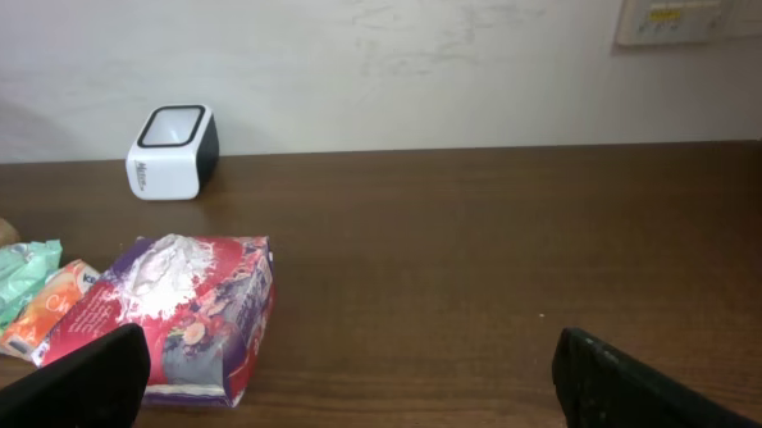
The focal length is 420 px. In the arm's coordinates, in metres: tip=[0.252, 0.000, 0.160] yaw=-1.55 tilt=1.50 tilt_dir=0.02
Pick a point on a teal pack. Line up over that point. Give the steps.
Teal pack: pixel (0, 279)
Going straight down, the gripper lands: below the picture
Offset right in the picture ≈ -0.295 m
Offset up in the picture ≈ 0.196 m
Picture right, in the arm's axes = (cos(yaw), sin(yaw)) = (cos(-1.55), sin(-1.55)) = (0.021, -1.000)
Picture up, in the arm's axes = (-sin(yaw), cos(yaw)) = (1.000, 0.021)
Move = offset right * picture right + offset up * picture up = -0.295 * (0.021, -1.000) + 0.196 * (1.000, 0.021) = (0.190, 0.299) m
New position = tip + move = (0.252, 0.000) + (0.190, 0.299) = (0.442, 0.299) m
Distance to move = sqrt(0.190^2 + 0.299^2) = 0.354 m
Lined up to begin with (within 0.02 m)? 0.354 >= 0.02, so no
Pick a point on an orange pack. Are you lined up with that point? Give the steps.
Orange pack: pixel (74, 278)
Going straight down, the gripper lands: below the picture
Offset right in the picture ≈ -0.217 m
Offset up in the picture ≈ 0.180 m
Picture right, in the arm's axes = (cos(yaw), sin(yaw)) = (cos(-1.55), sin(-1.55)) = (0.021, -1.000)
Picture up, in the arm's axes = (-sin(yaw), cos(yaw)) = (1.000, 0.021)
Move = offset right * picture right + offset up * picture up = -0.217 * (0.021, -1.000) + 0.180 * (1.000, 0.021) = (0.175, 0.221) m
New position = tip + move = (0.252, 0.000) + (0.175, 0.221) = (0.427, 0.221) m
Distance to move = sqrt(0.175^2 + 0.221^2) = 0.282 m
Lined up (within 0.02 m)? 0.282 >= 0.02, so no
